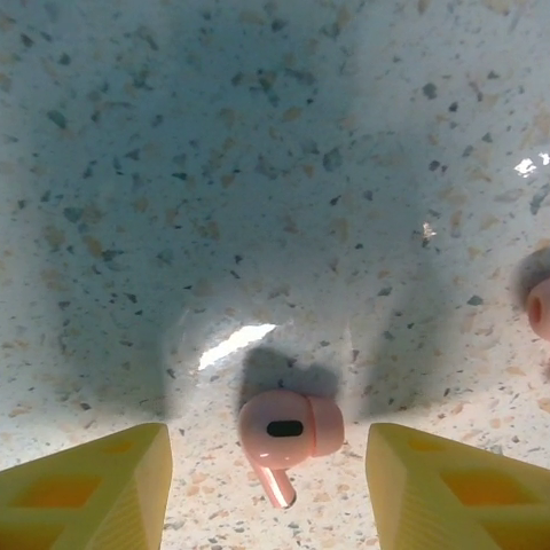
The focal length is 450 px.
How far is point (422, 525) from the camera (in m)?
0.064
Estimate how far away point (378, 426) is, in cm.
8.7
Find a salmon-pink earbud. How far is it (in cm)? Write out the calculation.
Position in the image: (289, 429)
Opposite edges: (244, 404), (308, 457)
Size in the image = √((308 − 244)² + (457 − 404)²) = 83 px
Real size ≈ 1.6 cm
Depth = focal length × real size ÷ size in the image = 450 × 1.6 ÷ 83 = 8.7 cm
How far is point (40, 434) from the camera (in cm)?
10.2
